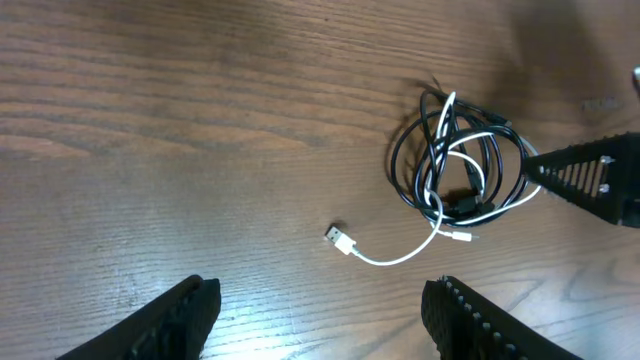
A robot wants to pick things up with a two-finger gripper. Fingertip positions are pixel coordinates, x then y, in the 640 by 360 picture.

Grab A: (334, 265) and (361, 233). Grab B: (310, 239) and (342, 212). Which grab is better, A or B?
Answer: A

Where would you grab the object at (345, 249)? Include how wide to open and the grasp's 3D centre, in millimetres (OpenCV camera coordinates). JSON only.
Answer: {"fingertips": [[325, 254], [353, 228]], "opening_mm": 35, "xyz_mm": [16, 55, 295]}

